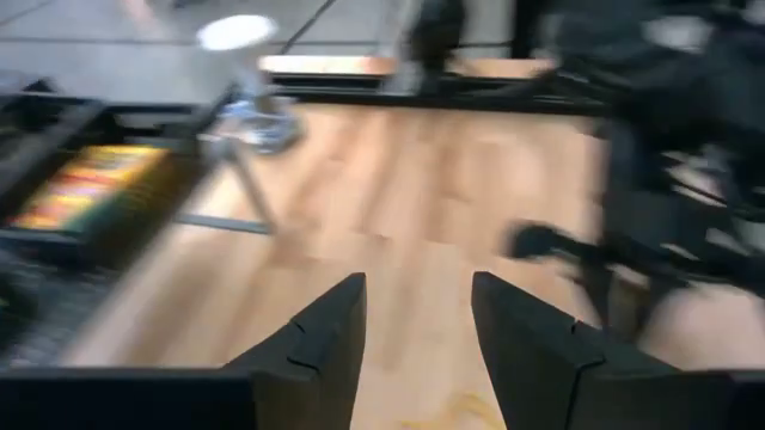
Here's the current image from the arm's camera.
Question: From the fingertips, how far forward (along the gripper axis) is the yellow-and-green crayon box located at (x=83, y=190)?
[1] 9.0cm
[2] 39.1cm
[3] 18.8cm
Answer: 3

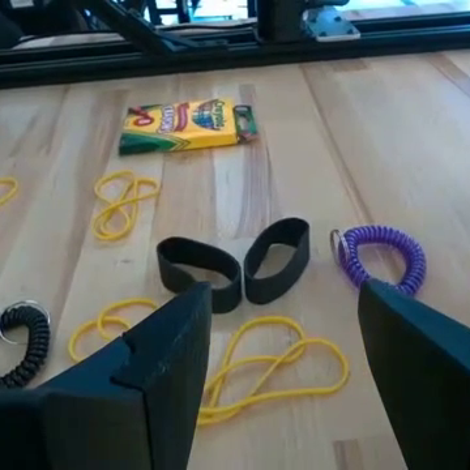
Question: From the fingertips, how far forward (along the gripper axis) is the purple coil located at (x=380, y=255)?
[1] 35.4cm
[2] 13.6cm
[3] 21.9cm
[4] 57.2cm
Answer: 2

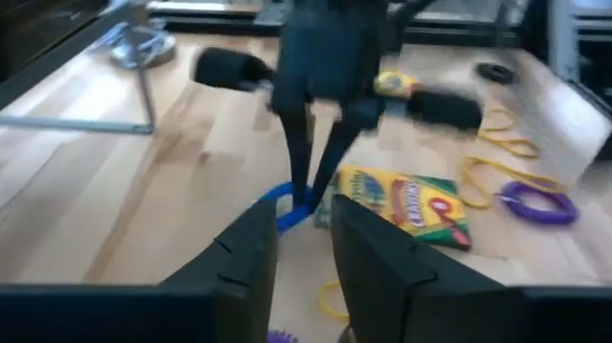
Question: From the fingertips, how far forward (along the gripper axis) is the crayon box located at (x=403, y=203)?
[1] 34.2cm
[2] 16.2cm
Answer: 2

